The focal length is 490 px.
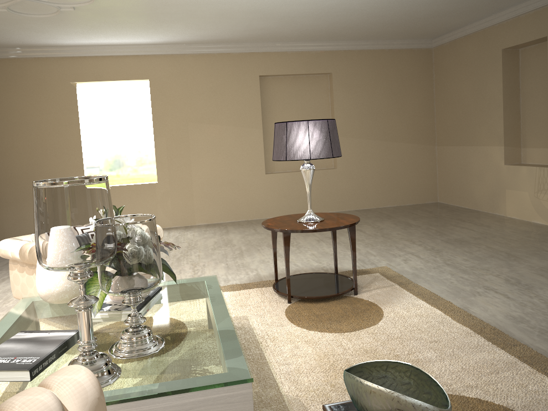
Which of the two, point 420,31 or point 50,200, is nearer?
point 50,200

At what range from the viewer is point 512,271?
144 inches

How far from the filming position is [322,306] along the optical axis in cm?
314

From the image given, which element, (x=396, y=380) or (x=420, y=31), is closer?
(x=396, y=380)

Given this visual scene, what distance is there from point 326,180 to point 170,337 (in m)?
2.96

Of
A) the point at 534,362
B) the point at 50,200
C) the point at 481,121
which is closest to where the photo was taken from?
the point at 50,200

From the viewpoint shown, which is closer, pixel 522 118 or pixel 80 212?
pixel 80 212

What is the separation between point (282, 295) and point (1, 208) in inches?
175

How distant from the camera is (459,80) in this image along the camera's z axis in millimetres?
6431

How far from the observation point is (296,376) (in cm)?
225

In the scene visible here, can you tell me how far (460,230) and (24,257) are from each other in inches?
163

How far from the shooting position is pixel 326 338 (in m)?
2.65

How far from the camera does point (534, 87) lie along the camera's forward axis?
5.46 metres

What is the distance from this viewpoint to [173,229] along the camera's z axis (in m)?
6.35

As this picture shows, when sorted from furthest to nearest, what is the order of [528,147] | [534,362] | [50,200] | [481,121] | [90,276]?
[481,121], [528,147], [534,362], [90,276], [50,200]

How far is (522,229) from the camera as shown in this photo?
5.05 metres

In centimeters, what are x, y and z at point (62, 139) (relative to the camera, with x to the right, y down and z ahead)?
(-265, -82, 610)

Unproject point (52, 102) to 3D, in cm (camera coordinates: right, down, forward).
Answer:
(-275, -128, 603)

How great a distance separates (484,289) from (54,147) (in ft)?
16.9

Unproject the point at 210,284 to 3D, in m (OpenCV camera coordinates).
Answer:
(-0.80, 1.00, 6.27)

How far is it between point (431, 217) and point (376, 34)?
8.18ft

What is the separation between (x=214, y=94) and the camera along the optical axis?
21.1ft

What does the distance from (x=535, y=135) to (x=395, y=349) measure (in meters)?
4.15
